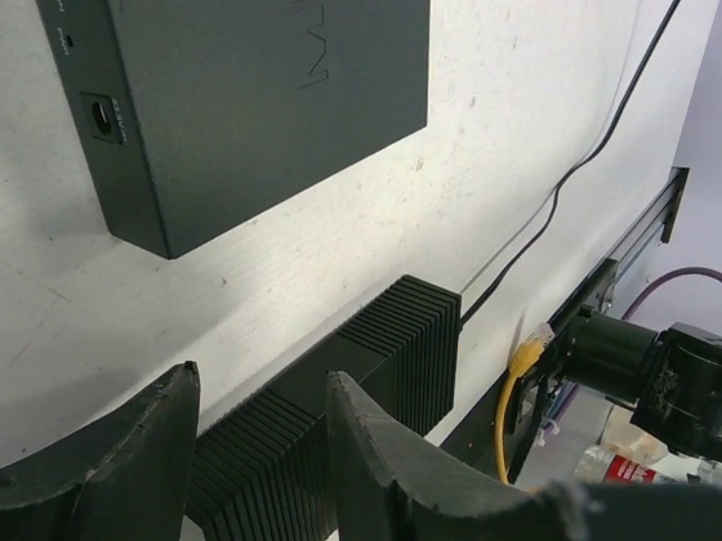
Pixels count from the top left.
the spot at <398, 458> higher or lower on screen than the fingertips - lower
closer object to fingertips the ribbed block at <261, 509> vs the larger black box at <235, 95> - the ribbed block
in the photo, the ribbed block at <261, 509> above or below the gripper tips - below
